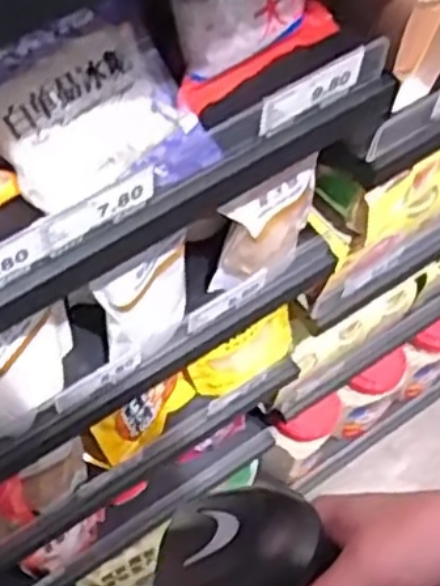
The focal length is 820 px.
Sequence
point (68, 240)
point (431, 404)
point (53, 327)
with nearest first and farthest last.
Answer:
1. point (68, 240)
2. point (53, 327)
3. point (431, 404)

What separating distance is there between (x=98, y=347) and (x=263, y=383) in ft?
0.987

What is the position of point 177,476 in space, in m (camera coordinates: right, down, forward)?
(-0.062, 0.269, 1.177)

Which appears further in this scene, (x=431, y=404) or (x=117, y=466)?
(x=431, y=404)

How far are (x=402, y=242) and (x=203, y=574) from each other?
61.3cm

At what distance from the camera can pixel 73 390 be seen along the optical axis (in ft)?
2.350

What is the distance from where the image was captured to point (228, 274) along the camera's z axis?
77.5 centimetres

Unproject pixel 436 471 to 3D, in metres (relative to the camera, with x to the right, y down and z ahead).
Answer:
(0.446, 0.369, 1.675)

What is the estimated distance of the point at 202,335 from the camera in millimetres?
764

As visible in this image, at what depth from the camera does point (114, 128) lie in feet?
1.862

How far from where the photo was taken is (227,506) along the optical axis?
0.439 m

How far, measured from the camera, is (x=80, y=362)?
746 mm

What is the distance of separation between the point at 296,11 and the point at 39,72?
0.205m

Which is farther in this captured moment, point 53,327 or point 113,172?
point 53,327

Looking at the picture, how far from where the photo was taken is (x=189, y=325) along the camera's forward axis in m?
0.753

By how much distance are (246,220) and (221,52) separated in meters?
0.160

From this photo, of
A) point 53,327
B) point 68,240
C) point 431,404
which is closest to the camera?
point 68,240

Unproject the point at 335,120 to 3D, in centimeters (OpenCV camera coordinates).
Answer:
(8.7, -12.7, 64.8)

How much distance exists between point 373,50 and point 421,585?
38.6cm

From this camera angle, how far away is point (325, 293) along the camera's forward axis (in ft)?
3.096

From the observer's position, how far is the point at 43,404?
705mm

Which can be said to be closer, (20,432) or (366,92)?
(366,92)

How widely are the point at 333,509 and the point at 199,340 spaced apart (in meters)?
0.341
